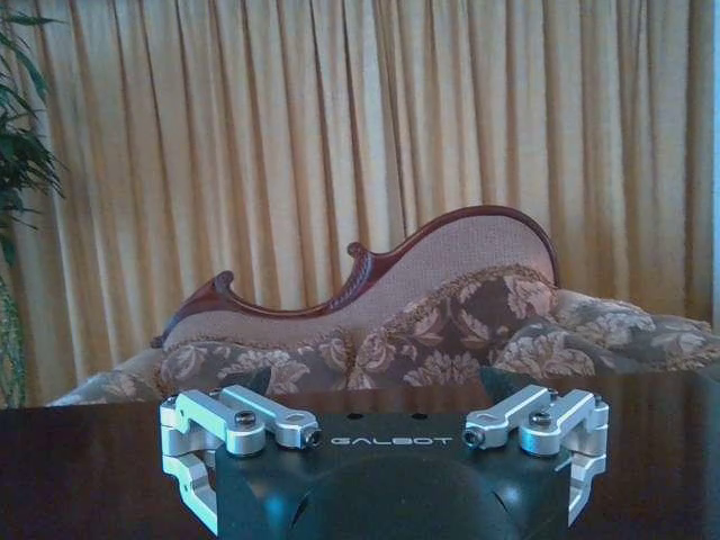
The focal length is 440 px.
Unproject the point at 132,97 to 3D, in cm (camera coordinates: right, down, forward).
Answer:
(-118.7, -93.0, 232.2)

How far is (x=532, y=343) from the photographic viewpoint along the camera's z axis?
3.841ft

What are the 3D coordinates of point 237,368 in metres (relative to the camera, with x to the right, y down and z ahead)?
(-0.423, 0.349, 1.586)

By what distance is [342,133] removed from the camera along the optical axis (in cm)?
226.5

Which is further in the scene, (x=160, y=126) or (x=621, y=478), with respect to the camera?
(x=160, y=126)

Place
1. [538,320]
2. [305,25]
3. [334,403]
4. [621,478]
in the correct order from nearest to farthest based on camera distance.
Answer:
[621,478] < [334,403] < [538,320] < [305,25]

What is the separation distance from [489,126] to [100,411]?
7.173ft

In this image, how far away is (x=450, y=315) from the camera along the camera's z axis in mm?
1531

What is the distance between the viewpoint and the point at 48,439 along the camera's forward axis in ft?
1.860

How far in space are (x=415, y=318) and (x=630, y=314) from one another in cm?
65.7

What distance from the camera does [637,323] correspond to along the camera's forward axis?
45.78 inches

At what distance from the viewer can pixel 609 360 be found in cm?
100.7

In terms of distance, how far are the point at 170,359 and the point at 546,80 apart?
2.212 meters

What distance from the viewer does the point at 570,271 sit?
2.338 metres

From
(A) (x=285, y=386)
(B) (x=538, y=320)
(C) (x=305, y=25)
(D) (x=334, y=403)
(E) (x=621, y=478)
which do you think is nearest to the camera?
(E) (x=621, y=478)

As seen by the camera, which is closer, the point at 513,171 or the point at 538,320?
the point at 538,320

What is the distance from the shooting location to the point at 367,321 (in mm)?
1760

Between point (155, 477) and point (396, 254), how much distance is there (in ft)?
4.729

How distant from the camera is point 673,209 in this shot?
228.3 centimetres

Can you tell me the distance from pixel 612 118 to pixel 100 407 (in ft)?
8.256

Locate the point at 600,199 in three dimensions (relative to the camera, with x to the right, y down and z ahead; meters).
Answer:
(1.285, -0.379, 2.290)

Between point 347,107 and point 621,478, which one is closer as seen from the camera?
point 621,478

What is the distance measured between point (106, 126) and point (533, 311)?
2312mm
